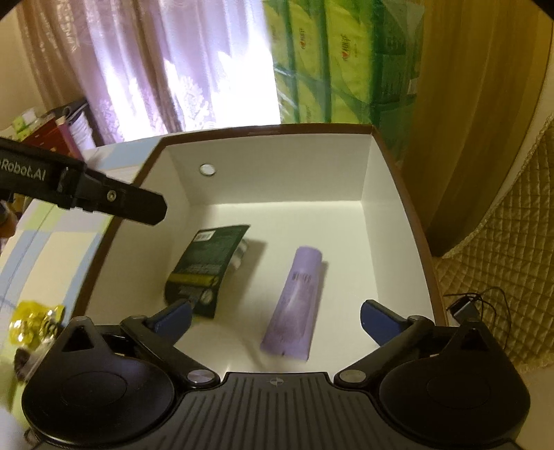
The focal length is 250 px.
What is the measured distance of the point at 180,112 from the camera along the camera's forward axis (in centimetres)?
114.2

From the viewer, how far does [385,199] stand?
21.7 centimetres

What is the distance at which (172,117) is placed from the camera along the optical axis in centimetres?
116.1

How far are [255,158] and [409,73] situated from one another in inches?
8.54

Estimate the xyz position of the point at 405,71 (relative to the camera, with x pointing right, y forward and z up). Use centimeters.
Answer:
(15.4, 22.7, 19.7)

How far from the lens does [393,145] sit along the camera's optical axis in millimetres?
305

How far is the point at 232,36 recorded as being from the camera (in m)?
0.833

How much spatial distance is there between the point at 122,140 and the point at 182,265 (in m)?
1.445

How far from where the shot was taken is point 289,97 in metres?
0.378

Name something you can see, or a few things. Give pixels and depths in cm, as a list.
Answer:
- purple tube (294, 298): 23.0 cm

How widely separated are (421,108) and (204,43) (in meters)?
0.956

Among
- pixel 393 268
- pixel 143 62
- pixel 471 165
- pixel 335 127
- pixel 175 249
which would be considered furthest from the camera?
pixel 143 62

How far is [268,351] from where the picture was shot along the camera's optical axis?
0.212 m

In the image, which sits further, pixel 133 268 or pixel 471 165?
pixel 471 165

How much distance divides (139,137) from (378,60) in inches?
56.68

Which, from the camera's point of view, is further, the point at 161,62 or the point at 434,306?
the point at 161,62

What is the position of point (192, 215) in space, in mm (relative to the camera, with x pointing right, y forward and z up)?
(-104, 320, 31)

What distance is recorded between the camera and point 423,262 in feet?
0.468
